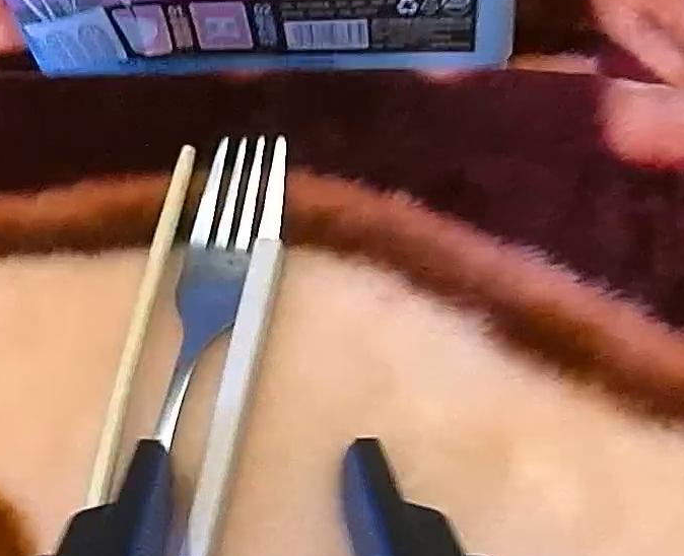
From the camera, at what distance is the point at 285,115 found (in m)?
0.182

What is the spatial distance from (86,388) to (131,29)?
0.124m

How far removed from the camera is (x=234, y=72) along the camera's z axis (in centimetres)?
19.7

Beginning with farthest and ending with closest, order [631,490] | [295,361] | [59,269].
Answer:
[59,269] → [295,361] → [631,490]

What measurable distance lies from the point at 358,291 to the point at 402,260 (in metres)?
0.014

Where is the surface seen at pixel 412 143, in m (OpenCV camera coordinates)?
(0.020, -0.037, 0.170)

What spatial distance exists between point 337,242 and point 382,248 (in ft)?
0.037

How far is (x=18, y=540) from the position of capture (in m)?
0.120

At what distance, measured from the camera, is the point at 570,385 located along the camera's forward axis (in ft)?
0.420

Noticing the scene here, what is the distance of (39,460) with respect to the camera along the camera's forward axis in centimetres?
13.1

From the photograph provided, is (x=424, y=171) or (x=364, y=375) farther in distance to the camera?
(x=424, y=171)

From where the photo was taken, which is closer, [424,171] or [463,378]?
[463,378]

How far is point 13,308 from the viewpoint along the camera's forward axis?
156 millimetres

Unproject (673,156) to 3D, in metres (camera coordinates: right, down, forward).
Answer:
(0.096, -0.035, 0.159)

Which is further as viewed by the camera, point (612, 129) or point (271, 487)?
point (612, 129)

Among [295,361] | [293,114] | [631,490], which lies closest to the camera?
[631,490]

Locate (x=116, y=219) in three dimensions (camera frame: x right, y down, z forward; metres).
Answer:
(-0.063, -0.017, 0.166)

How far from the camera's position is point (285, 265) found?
0.498 feet

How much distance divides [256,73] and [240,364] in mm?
106

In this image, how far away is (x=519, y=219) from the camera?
0.152 metres

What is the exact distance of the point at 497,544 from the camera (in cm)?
11.2

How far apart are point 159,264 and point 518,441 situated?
3.80 inches

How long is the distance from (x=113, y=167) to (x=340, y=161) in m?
0.069
